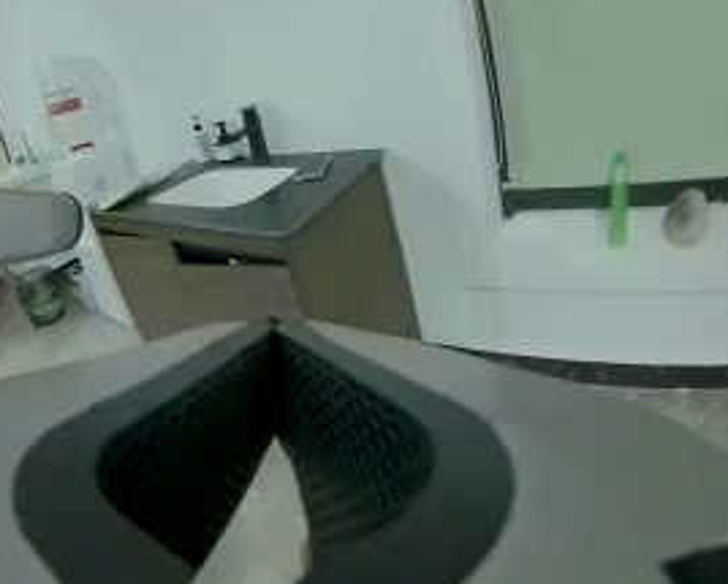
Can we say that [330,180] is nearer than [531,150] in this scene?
Yes

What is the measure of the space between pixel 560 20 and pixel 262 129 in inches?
36.00

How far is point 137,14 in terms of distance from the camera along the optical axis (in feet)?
3.818

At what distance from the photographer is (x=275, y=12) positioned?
0.964 meters

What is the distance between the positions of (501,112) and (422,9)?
38.1 cm

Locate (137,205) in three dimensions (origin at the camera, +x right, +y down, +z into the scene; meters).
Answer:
(-0.642, -0.214, 1.047)

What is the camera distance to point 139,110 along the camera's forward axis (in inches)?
57.22

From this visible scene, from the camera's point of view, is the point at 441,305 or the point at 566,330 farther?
the point at 441,305

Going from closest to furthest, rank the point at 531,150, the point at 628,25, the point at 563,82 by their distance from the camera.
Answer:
the point at 628,25
the point at 563,82
the point at 531,150

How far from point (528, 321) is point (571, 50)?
2.471 ft

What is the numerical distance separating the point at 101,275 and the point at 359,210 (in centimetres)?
149.9

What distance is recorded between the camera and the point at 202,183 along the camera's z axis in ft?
3.793

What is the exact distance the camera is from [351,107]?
106.3 cm

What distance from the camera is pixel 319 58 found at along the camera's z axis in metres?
1.007

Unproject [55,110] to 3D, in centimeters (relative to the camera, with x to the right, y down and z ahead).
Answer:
(-137.2, -71.9, 137.5)

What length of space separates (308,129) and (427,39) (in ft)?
1.498

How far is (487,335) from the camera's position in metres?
1.343

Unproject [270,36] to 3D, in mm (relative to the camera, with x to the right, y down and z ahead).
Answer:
(-260, -736, 1019)

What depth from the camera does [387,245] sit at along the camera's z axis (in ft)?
3.849

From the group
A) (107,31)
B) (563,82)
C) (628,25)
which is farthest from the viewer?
(107,31)

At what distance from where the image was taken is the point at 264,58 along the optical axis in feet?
3.507

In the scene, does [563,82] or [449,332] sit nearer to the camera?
[563,82]

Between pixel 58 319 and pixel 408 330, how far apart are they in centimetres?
198.7
